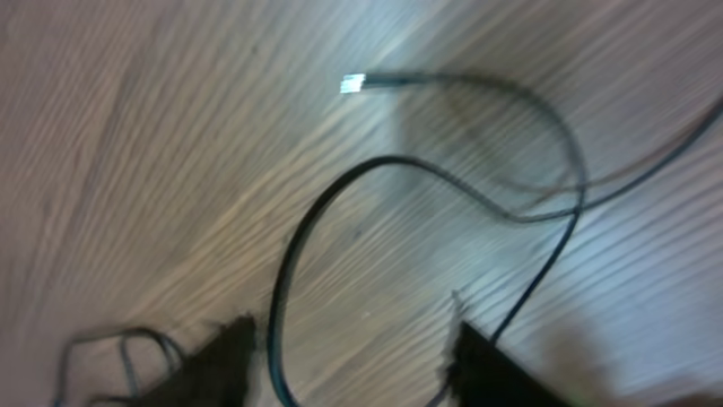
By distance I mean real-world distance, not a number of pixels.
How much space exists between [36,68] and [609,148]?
400mm

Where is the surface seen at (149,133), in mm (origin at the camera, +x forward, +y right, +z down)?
(275, -158, -51)

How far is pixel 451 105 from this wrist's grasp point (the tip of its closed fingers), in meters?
0.172

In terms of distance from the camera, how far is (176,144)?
0.900 feet

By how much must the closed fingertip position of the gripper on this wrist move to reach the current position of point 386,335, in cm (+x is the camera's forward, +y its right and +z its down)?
(21.9, 2.5, 7.9)

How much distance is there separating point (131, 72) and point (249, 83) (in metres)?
0.089

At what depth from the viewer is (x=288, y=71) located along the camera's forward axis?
0.237 m

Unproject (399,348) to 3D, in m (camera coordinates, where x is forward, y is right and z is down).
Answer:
(0.317, 0.035, 0.128)

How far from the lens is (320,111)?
244 millimetres

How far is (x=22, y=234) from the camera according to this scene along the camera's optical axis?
0.347m

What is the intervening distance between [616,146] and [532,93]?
0.061m

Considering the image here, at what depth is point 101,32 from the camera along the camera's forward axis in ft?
0.818

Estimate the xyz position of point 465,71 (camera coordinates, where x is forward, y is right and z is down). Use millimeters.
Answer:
(217, 64, -77)

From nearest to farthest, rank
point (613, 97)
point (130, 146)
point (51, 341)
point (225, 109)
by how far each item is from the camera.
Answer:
point (613, 97)
point (225, 109)
point (130, 146)
point (51, 341)

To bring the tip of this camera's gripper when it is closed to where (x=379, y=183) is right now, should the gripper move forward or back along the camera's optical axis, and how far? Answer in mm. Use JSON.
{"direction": "forward", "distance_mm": 163}

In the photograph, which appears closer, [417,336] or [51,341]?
[417,336]

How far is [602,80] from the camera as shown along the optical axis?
206 mm

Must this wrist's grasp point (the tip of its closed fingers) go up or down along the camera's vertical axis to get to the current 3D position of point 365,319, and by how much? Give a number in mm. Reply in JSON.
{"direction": "down", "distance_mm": 65}

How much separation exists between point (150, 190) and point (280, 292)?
13.6 cm

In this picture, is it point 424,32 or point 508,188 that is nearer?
point 424,32

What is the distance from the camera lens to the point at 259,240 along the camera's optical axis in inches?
11.69

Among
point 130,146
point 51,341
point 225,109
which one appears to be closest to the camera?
point 225,109

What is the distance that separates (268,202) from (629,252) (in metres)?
0.256

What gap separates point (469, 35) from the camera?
20.9 centimetres

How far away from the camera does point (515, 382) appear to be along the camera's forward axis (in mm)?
65

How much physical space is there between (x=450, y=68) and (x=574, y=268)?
0.539 feet

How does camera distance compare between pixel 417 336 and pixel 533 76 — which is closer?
pixel 533 76
